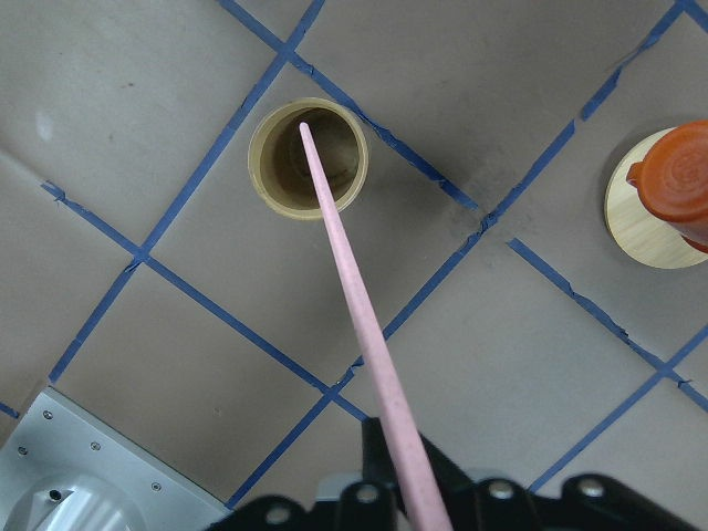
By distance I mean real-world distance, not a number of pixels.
straight-line distance the spot at pixel x=674, y=64 to the spot at pixel x=194, y=412: 0.57 meters
straight-line distance the spot at pixel x=185, y=115 to the spot at pixel x=287, y=366: 0.26 meters
straight-line distance the spot at pixel x=322, y=240 to the spot at pixel x=33, y=153: 0.29 meters
the spot at pixel x=506, y=247 observed depth: 0.48 meters
more remote of the spot at pixel x=287, y=366 and the spot at pixel x=674, y=64: the spot at pixel x=287, y=366
camera range to the spot at pixel x=33, y=153: 0.48 meters
